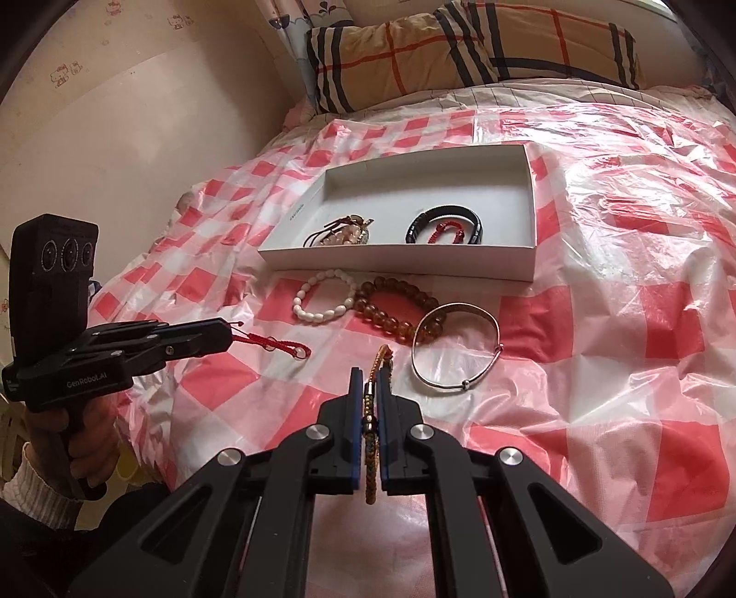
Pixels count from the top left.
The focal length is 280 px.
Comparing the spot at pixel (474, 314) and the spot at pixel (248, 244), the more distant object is the spot at pixel (248, 244).
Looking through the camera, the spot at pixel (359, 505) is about 111mm away.
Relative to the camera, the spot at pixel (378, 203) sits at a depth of 340mm.
